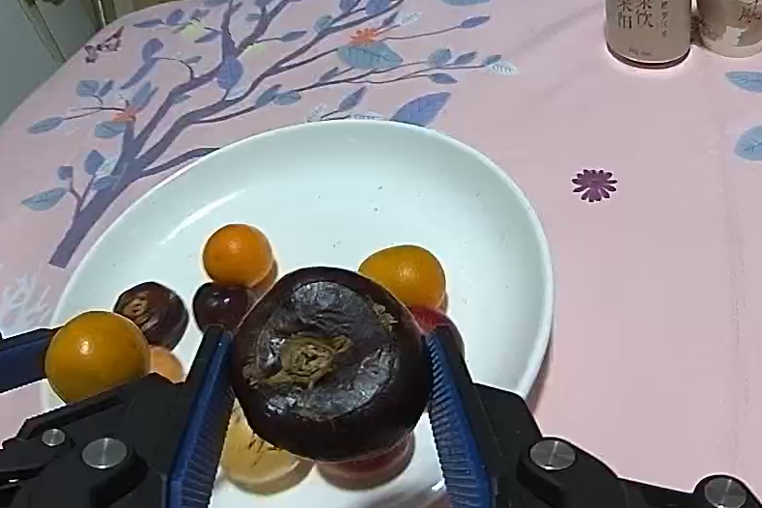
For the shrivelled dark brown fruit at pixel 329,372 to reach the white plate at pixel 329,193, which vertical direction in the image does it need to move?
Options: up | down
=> up
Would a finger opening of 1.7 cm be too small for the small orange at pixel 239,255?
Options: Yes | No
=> Yes
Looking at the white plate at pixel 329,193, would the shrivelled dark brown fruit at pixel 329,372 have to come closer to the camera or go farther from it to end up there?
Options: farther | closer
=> farther
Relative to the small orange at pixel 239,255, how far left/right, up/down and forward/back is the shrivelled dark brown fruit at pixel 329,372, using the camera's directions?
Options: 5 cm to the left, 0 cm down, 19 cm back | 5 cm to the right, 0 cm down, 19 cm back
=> 5 cm to the right, 0 cm down, 19 cm back
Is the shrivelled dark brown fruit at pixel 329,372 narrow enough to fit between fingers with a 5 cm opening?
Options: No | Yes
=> Yes
